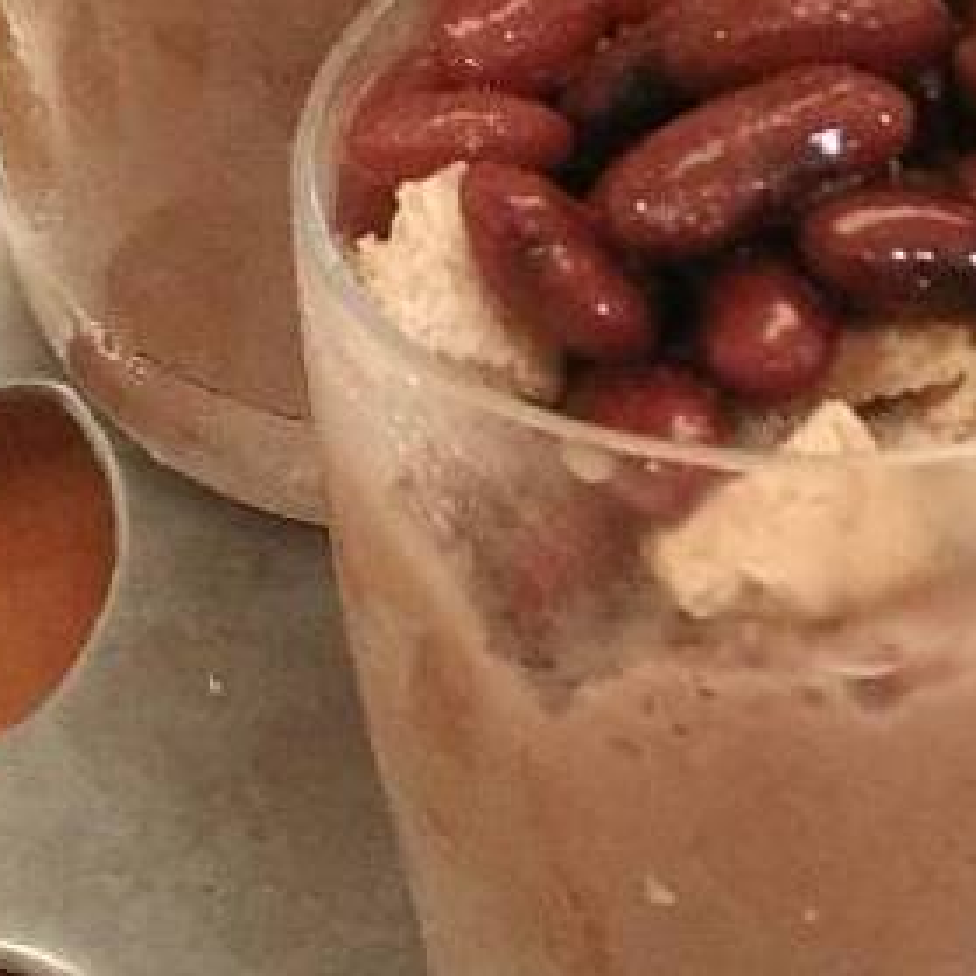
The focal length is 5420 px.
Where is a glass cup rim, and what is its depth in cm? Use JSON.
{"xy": [743, 460], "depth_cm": 29.8}
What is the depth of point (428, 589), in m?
0.321
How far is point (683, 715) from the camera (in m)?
0.308
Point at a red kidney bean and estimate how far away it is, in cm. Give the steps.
Position in the image: (750, 159)
Endpoints: (603, 222), (904, 96)
Size in the image = sqrt((904 - 603)^2 + (222 - 96)^2) = 326 px
Actual size: about 1.8 cm
Distance from the camera = focal length * actual size / size in the image = 5420 * 1.8 / 326 = 29.9 cm
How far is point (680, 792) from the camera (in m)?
0.312
